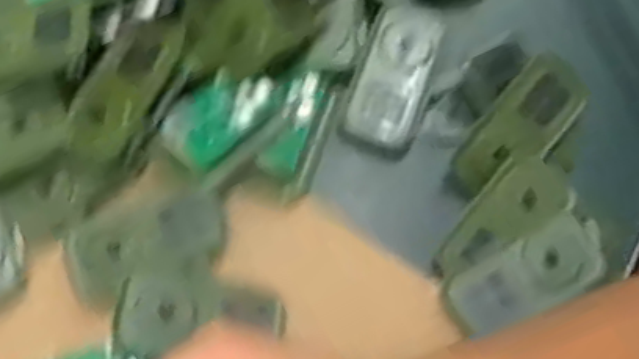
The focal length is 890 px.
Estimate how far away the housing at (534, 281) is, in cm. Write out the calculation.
Opposite edges: (451, 318), (601, 234)
Actual span ~ 8.1 cm
Apparent span = sqrt((601 - 451)**2 + (318 - 234)**2) = 172 px
Depth = focal length * actual span / apparent span = 890 * 8.1 / 172 = 41.9 cm
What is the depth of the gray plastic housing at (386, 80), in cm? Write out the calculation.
Opposite edges: (415, 7), (372, 148)
Actual span ~ 7.9 cm
Apparent span = sqrt((415 - 372)**2 + (148 - 7)**2) = 147 px
Depth = focal length * actual span / apparent span = 890 * 7.9 / 147 = 47.8 cm
